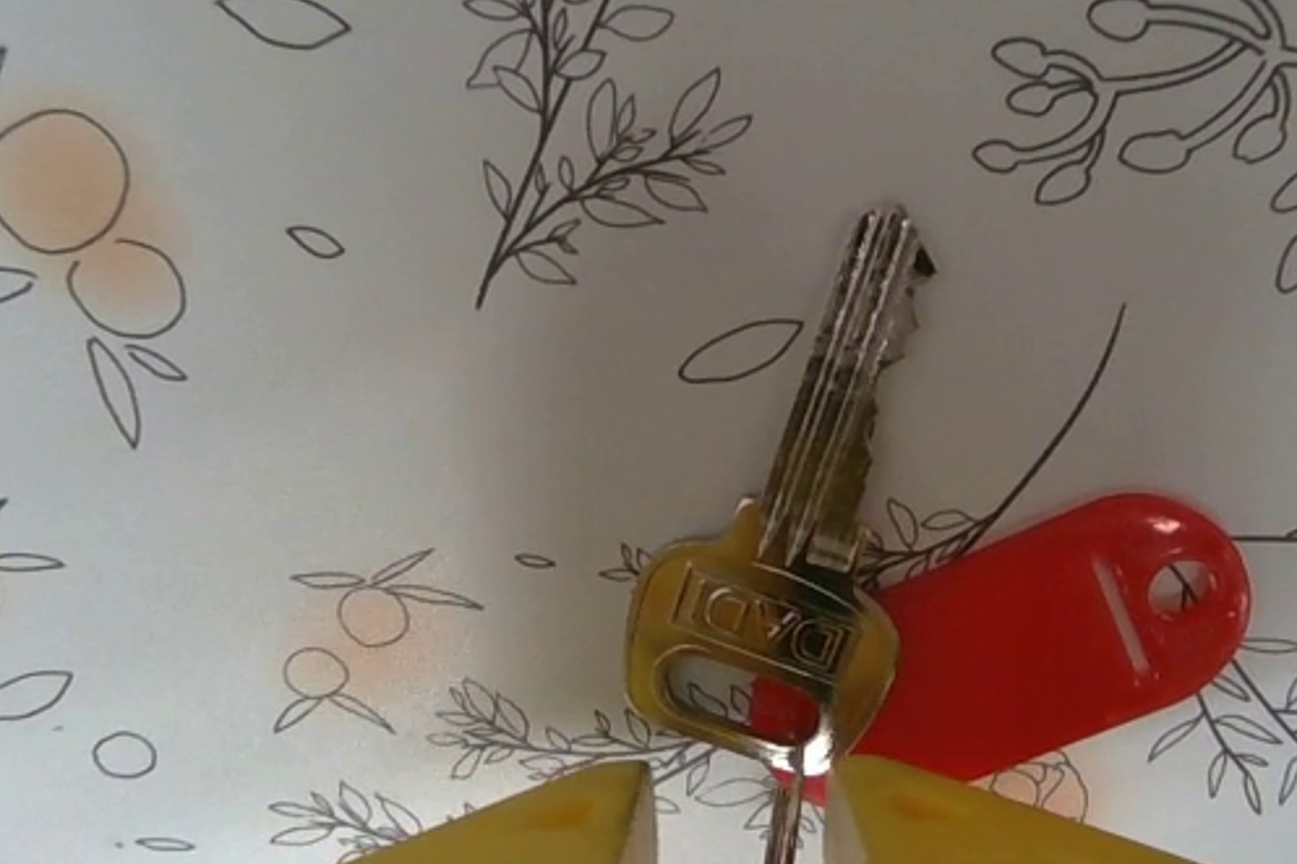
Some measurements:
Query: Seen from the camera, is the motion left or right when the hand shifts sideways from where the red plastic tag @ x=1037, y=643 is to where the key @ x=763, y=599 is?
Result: left
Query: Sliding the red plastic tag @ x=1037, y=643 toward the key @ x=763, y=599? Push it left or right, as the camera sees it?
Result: left
